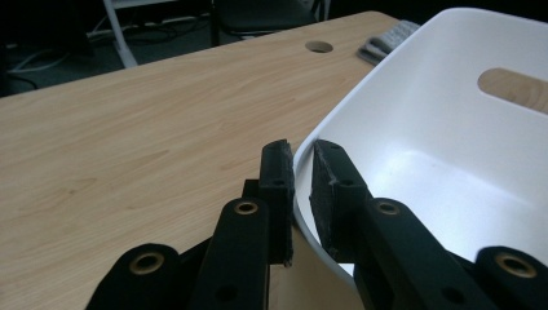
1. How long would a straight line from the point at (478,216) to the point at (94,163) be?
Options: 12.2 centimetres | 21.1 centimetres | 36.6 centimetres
36.6 centimetres
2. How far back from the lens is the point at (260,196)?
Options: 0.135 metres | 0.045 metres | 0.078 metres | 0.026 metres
0.078 metres
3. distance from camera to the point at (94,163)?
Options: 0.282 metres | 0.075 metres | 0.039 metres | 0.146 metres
0.282 metres
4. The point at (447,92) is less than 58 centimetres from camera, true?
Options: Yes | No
Yes
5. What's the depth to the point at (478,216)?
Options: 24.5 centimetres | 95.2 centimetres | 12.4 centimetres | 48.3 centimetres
24.5 centimetres
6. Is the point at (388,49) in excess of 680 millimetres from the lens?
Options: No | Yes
No
